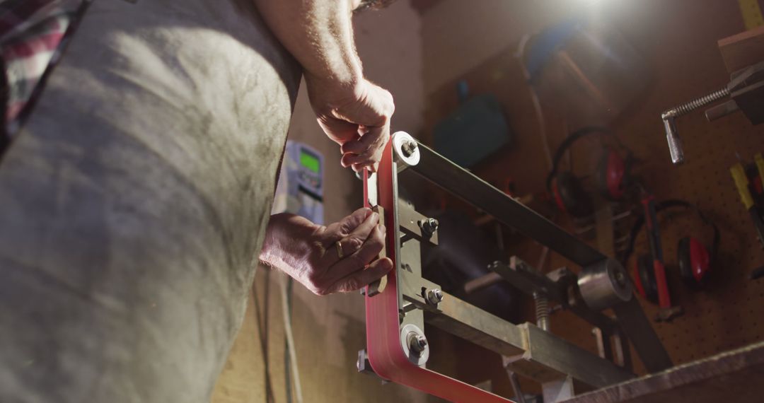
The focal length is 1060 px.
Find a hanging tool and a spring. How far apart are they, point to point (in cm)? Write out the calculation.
Hanging tool: pixel (658, 261), depth ~ 204.9 cm
Spring: pixel (701, 102), depth ~ 169.1 cm
Offset across the image ~ 27.7 cm
Depth offset = 204.9 - 169.1 = 35.8 cm
Total distance = sqrt(offset across the image**2 + depth offset**2) = sqrt(27.7**2 + 35.8**2) = 45.3 cm
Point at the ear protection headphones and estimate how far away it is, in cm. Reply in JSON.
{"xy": [686, 255], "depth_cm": 201.4}
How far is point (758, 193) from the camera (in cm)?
195.9
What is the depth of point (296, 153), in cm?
225.8
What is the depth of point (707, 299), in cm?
203.4
